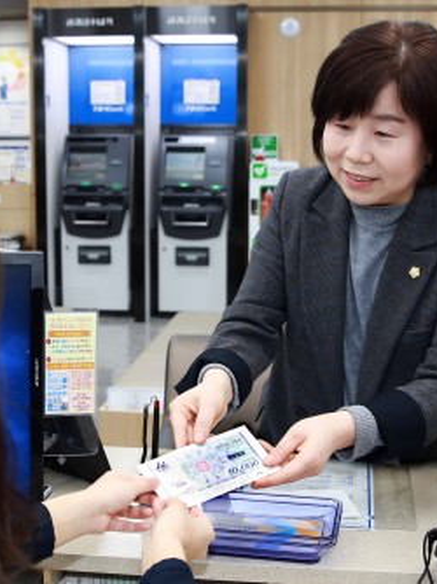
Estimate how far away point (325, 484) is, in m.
1.79
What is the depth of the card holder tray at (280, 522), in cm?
153.4
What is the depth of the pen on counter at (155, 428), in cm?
182.5
